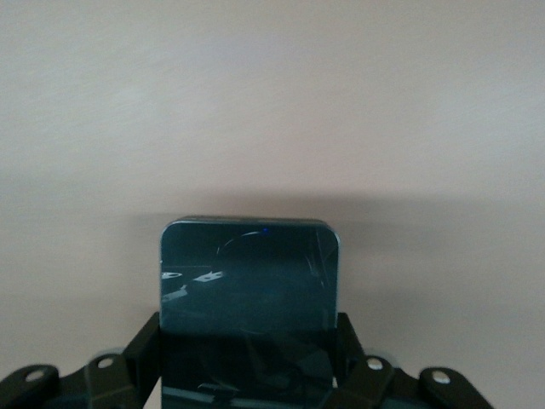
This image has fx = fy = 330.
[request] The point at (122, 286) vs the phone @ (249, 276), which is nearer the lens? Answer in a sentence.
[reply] The phone @ (249, 276) is in front.
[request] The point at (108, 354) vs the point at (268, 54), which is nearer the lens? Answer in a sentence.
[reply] The point at (108, 354) is in front.
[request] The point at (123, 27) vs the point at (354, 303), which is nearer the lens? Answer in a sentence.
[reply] The point at (123, 27) is in front.
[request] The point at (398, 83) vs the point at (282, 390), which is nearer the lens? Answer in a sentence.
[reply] The point at (282, 390) is in front.
